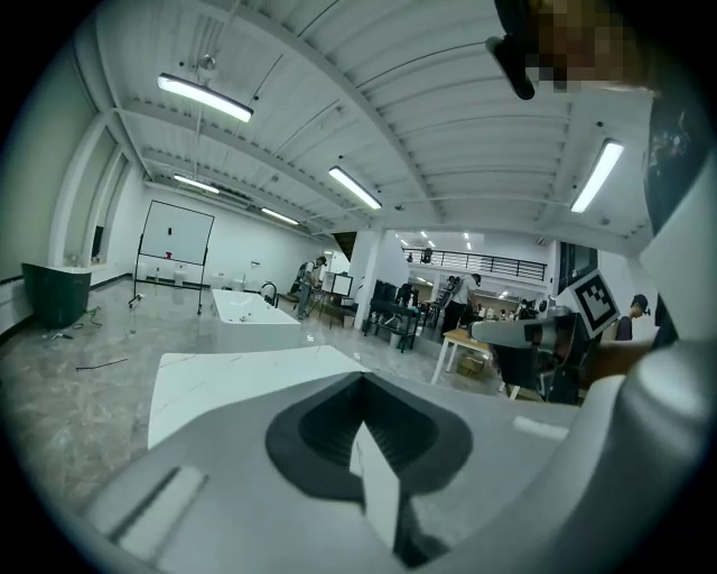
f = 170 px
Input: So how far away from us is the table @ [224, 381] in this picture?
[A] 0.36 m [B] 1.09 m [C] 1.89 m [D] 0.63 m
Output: [A]
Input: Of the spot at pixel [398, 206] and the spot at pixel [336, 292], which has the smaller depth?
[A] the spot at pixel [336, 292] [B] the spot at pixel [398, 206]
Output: [B]
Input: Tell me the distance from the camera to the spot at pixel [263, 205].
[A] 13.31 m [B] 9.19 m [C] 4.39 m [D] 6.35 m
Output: [C]
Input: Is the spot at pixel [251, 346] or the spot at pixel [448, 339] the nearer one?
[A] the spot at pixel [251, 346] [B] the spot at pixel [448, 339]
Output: [A]
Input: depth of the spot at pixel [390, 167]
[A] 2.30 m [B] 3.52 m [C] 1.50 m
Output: [A]
